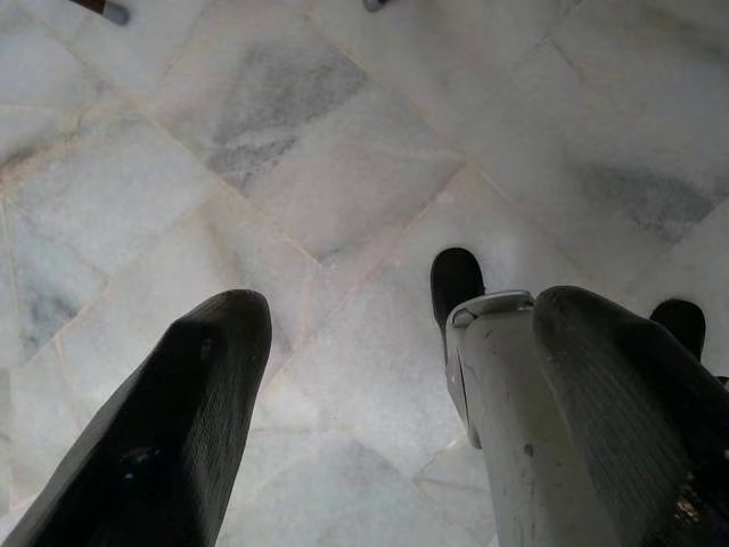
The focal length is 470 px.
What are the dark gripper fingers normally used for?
They are used for grasping and holding objects.
Not the pixel distance, the real one: how far is the point at (206, 19) from the pale tiled floor at pixel (285, 172)? A rough figure will do.
My estimate is 10in.
Can you tell how far the point at (291, 390) is from the camera? A rough figure will do.
Approximately 27in.
If I'm looking through this camera, how far away is the pale tiled floor at pixel (285, 172)? A rough figure will do.
Around 26in.
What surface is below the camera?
A pale, marble-like tiled floor
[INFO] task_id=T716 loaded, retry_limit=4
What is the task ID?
T716
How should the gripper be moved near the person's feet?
Move it slowly and keep it clear of the dark shoes.
